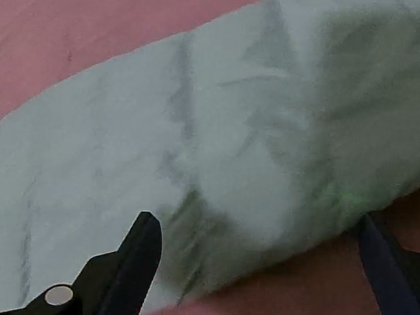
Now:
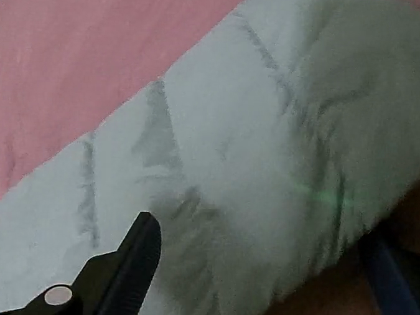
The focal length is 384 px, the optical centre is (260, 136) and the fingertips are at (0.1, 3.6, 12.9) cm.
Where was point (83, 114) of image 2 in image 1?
[157, 19]
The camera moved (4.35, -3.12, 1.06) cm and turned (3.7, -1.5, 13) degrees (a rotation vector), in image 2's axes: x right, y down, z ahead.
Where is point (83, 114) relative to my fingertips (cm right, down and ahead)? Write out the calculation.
In image 1: (157, 19)
Lens distortion: too large to triangulate
Estimated depth ≈ 22.3 cm
Right of the camera ≈ -11.1 cm
Down from the camera ≈ -1.4 cm
From the fingertips = (right, down, depth) - fingertips = (-11.1, -1.4, 22.3) - (0.1, 3.6, 12.9) = (-11.2, -5.0, 9.4) cm
Is that point where the fingertips would close? no
